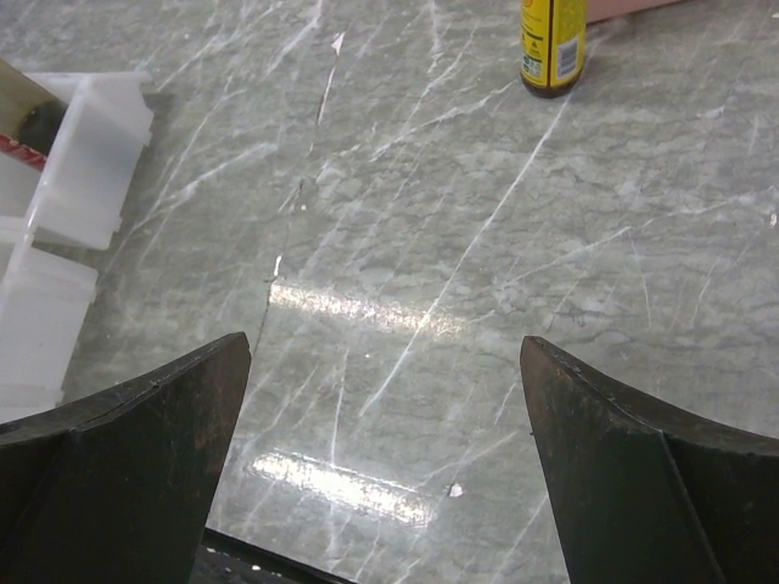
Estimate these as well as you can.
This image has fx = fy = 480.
| the white organizer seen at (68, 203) ahead of fingertips along the gripper's axis | 224 mm |
| the small yellow bottle fingertip range | 254 mm |
| the white organizer sideways correction | left by 272 mm |
